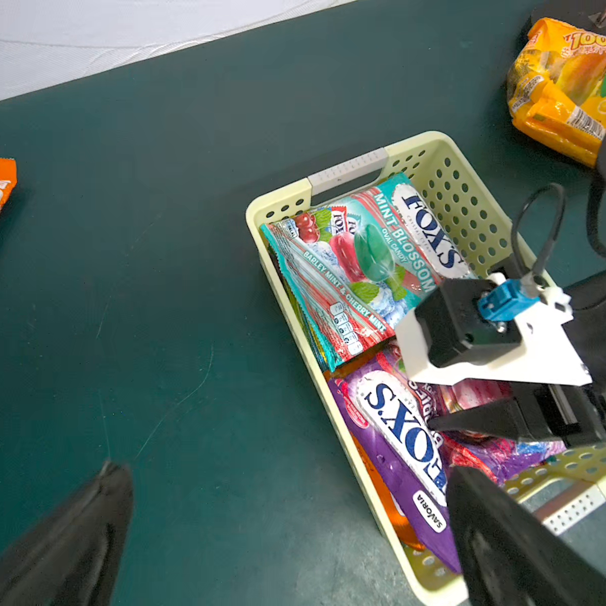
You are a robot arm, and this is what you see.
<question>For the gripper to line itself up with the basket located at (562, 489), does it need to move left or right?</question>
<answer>right</answer>
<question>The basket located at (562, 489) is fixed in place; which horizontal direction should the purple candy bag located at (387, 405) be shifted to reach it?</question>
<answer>right</answer>
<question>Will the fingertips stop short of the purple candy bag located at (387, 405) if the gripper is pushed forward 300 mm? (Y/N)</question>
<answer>N</answer>
